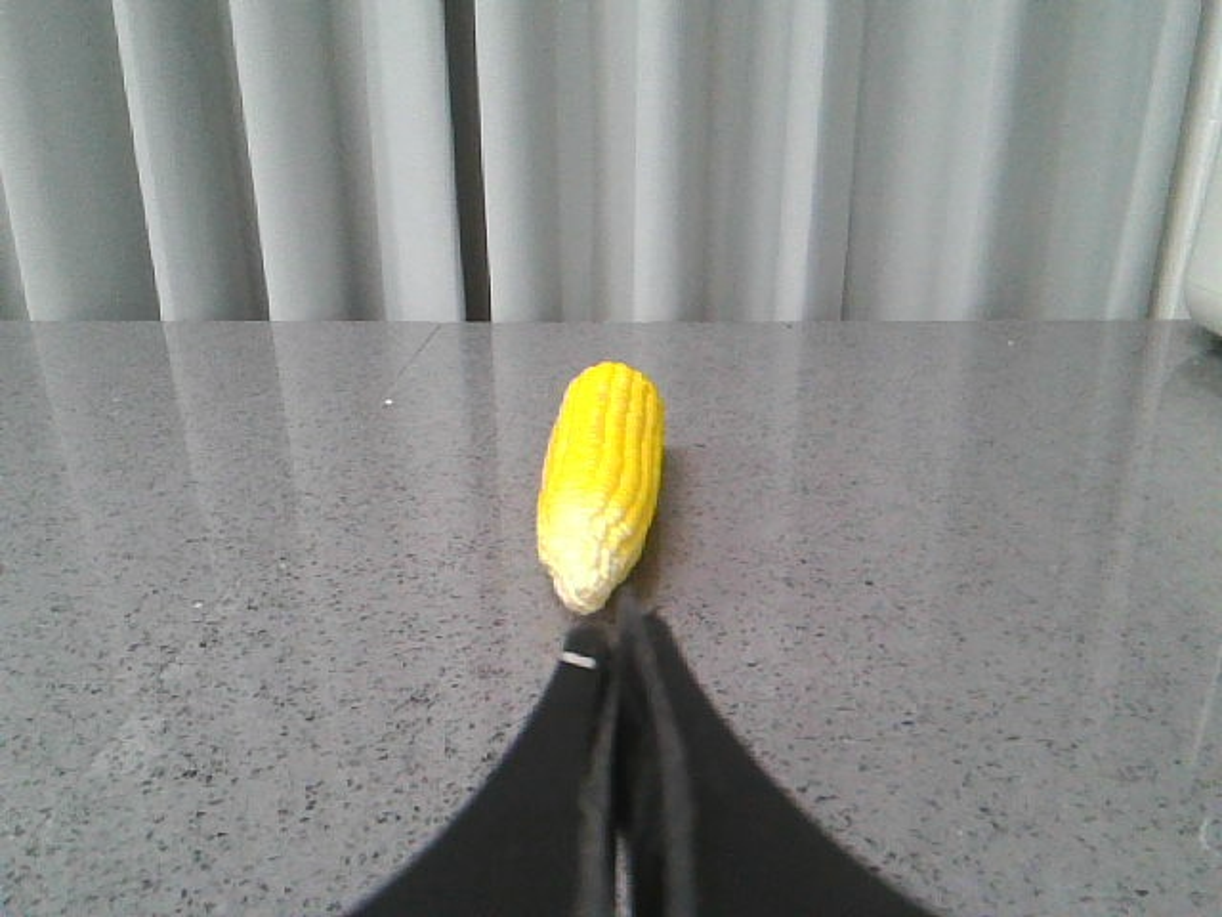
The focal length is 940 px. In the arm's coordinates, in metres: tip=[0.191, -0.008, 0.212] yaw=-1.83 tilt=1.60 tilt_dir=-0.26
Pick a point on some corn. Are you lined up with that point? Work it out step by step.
Corn: pixel (602, 480)
Spot straight below the gripper: below the picture
Error right in the picture ≈ -0.009 m
Error up in the picture ≈ 0.216 m
Picture right, in the arm's axes = (cos(yaw), sin(yaw)) = (cos(-1.83), sin(-1.83)) = (-0.256, -0.967)
Picture up, in the arm's axes = (-sin(yaw), cos(yaw)) = (0.967, -0.256)
Move = error right × picture right + error up × picture up = -0.009 × (-0.256, -0.967) + 0.216 × (0.967, -0.256) = (0.211, -0.047) m
Target = tip + move = (0.191, -0.008) + (0.211, -0.047) = (0.402, -0.055) m
Length of the move = √(0.211² + (-0.047)²) = 0.216 m
Lined up (within 0.02 m)? 0.216 ≥ 0.02, so no
